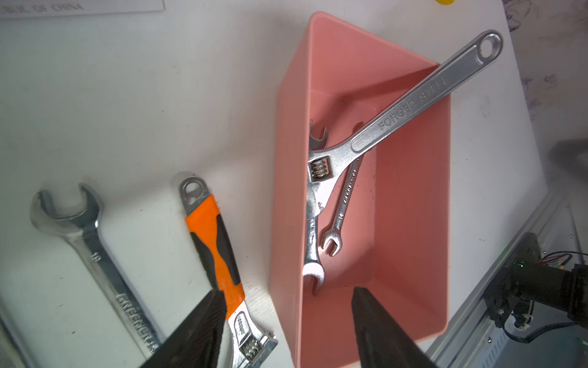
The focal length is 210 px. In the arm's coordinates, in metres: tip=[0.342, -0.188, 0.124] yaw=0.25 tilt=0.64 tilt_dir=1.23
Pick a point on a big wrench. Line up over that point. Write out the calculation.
Big wrench: at (76, 229)
Spot straight below the gripper: (246, 243)
Gap right in the image ≈ -0.124 m
Gap up in the image ≈ 0.022 m
Image right, in the arm's axes = (cos(yaw), sin(yaw)) = (cos(0.25), sin(0.25)) = (0.969, 0.247)
Image up, in the arm's axes = (-sin(yaw), cos(yaw)) = (-0.247, 0.969)
Move = gap right × image right + gap up × image up = -0.124 × (0.969, 0.247) + 0.022 × (-0.247, 0.969) = (-0.126, -0.009) m
New position = tip + move = (0.342, -0.188) + (-0.126, -0.009) = (0.216, -0.197) m
Distance to move = √((-0.126)² + (-0.009)²) = 0.126 m
Lined up before moving (within 0.02 m)? 0.126 ≥ 0.02, so no
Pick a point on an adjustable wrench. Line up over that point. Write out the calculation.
Adjustable wrench: at (254, 343)
Spot straight below the gripper: (246, 243)
Gap right in the image ≈ 0.006 m
Gap up in the image ≈ -0.084 m
Image right, in the arm's axes = (cos(yaw), sin(yaw)) = (cos(0.25), sin(0.25)) = (0.969, 0.247)
Image up, in the arm's axes = (-sin(yaw), cos(yaw)) = (-0.247, 0.969)
Move = gap right × image right + gap up × image up = 0.006 × (0.969, 0.247) + (-0.084) × (-0.247, 0.969) = (0.027, -0.080) m
New position = tip + move = (0.342, -0.188) + (0.027, -0.080) = (0.369, -0.268) m
Distance to move = √(0.027² + (-0.080)²) = 0.084 m
Lined up before moving (within 0.02 m)? 0.084 ≥ 0.02, so no
